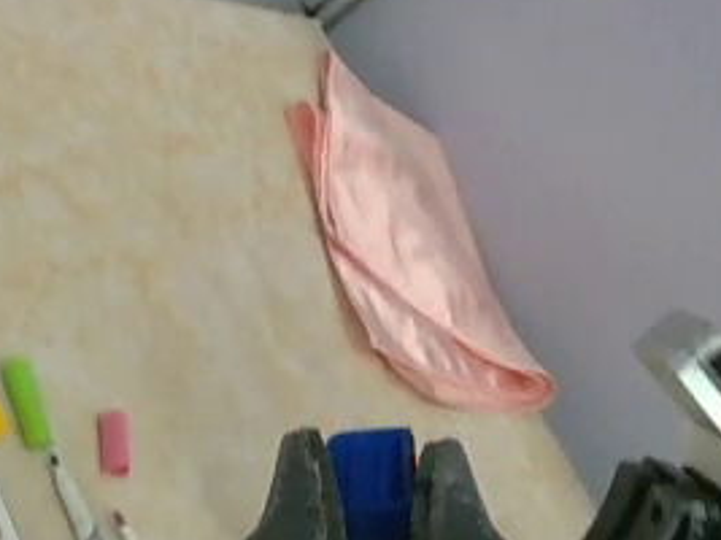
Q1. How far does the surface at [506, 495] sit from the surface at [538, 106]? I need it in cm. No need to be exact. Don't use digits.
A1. Thirty-five centimetres.

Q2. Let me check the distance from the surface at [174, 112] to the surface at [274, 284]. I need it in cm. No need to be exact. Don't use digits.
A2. Thirteen centimetres.

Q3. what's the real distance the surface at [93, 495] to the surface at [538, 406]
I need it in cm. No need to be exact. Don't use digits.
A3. Forty-eight centimetres.

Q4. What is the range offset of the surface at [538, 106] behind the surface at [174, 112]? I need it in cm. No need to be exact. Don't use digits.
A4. Twenty-four centimetres.

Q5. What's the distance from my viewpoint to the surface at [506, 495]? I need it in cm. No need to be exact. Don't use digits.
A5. Seventy-six centimetres.

